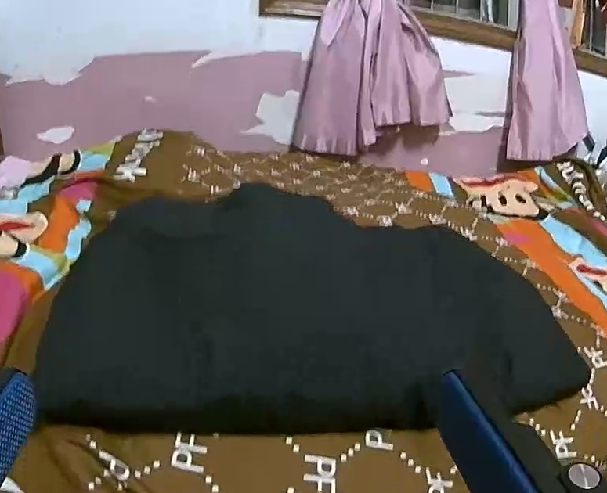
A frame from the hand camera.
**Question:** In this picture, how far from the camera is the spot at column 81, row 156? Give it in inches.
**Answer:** 44 inches.

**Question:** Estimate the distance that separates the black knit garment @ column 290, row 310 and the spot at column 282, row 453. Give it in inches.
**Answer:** 5 inches.

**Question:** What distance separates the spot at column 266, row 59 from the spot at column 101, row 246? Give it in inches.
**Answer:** 45 inches.

